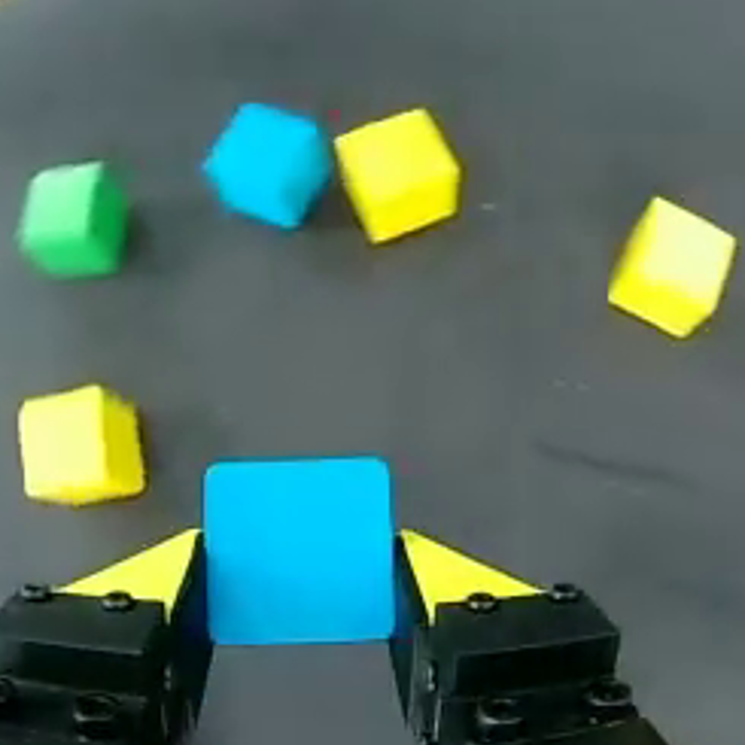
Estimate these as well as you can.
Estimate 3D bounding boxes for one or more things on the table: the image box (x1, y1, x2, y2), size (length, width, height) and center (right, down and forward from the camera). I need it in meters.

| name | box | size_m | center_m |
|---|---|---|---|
| yellow cube | [608, 198, 736, 338] | [0.035, 0.033, 0.030] | [0.102, -0.032, 0.204] |
| yellow cube | [18, 386, 146, 505] | [0.034, 0.033, 0.031] | [-0.094, 0.028, 0.197] |
| yellow cube | [334, 109, 459, 243] | [0.036, 0.033, 0.030] | [0.009, -0.066, 0.218] |
| green cube | [18, 161, 128, 277] | [0.034, 0.033, 0.030] | [-0.112, -0.055, 0.221] |

